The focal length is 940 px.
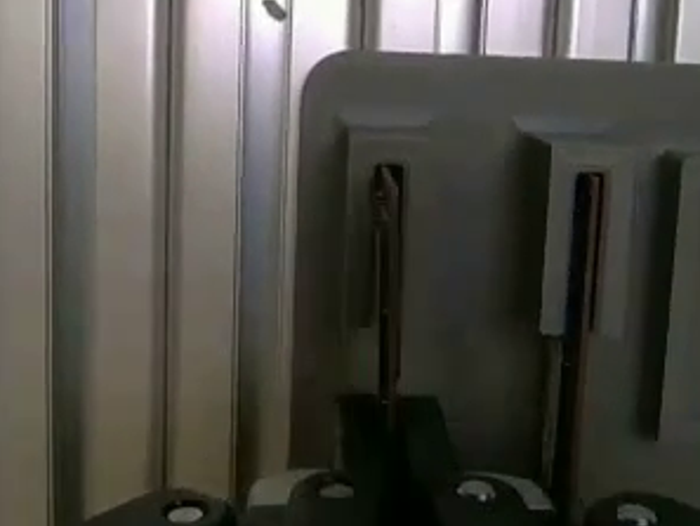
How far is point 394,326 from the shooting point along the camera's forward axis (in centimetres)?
17.7

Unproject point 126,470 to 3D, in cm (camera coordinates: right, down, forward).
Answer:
(-4.9, 4.5, 20.7)

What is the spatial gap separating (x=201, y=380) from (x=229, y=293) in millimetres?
20

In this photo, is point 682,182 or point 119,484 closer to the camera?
point 682,182

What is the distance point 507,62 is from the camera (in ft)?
0.60

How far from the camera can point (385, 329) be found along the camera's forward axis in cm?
17.8

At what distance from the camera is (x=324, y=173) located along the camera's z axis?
0.615 feet

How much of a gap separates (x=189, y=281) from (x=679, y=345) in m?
0.10

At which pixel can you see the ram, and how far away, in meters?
(385, 267), 0.174 meters

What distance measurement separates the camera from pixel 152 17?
0.19 m

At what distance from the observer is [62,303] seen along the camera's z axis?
199 millimetres

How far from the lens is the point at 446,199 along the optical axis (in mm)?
186

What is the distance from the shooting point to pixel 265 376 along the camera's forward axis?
0.669ft

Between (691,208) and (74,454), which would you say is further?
(74,454)

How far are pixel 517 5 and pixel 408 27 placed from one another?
0.074ft

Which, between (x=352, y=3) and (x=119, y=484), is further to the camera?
(x=119, y=484)

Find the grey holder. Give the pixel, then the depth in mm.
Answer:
[484,97], 182 mm

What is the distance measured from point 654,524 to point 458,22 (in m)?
0.11

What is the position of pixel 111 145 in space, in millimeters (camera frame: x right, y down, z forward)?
(-50, -25, 191)
